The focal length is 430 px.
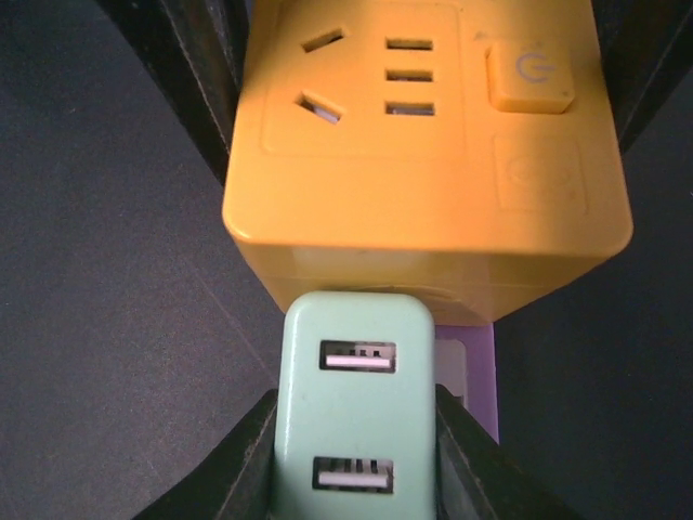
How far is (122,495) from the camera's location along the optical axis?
5.22 inches

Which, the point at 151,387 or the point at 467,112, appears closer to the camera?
the point at 467,112

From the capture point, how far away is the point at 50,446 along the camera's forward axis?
0.454 feet

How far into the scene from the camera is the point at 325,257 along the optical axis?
6.2cm

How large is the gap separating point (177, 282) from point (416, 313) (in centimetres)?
10.9

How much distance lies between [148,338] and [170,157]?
2.84 inches

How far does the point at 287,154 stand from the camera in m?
0.062

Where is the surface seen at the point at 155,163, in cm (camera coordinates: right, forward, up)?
(-7.5, 16.9, 4.0)

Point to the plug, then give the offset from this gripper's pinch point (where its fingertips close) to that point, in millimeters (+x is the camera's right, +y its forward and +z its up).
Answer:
(355,412), offset (-1, -28, 9)

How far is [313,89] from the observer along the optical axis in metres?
0.066

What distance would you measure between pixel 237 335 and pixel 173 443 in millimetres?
40

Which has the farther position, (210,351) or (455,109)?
(210,351)

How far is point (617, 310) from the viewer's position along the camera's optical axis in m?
0.142

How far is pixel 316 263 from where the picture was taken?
2.56 inches

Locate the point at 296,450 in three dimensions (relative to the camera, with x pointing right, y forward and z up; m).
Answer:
(-0.007, 0.066, -0.030)

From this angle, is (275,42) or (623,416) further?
(623,416)

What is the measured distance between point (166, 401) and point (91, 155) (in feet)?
0.345

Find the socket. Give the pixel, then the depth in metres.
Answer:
(428,141), 0.063 metres

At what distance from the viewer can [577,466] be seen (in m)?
0.128
